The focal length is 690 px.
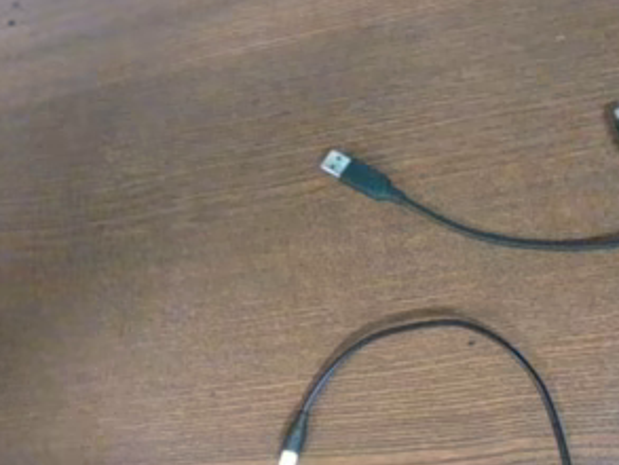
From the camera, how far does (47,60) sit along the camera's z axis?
0.492 meters

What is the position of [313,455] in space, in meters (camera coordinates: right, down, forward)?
(0.003, 0.116, 0.354)

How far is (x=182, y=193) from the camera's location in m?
0.426

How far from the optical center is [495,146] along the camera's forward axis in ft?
1.198

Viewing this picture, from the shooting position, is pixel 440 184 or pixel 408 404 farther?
pixel 440 184

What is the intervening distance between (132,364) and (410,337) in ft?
0.531

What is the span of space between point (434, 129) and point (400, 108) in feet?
0.080

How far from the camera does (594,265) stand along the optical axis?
0.328m

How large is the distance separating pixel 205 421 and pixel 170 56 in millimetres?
229

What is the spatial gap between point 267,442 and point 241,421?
19 mm

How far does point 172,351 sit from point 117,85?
0.178 m

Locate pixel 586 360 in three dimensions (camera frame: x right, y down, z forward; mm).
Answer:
(136, 63, 317)

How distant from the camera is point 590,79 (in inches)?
14.05

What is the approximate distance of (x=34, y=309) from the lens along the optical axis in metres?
0.440

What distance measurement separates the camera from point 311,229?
390 mm

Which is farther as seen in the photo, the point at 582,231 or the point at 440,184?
the point at 440,184

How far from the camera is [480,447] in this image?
1.064 ft

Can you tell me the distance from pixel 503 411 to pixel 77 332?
25.1cm

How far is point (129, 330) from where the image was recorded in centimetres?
41.3

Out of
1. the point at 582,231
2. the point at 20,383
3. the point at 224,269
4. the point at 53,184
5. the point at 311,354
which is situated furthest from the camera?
the point at 53,184

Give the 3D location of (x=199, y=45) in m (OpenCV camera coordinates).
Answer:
(-0.065, -0.116, 0.453)

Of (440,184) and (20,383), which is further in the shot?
(20,383)

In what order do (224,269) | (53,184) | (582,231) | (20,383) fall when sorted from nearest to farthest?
(582,231) < (224,269) < (20,383) < (53,184)
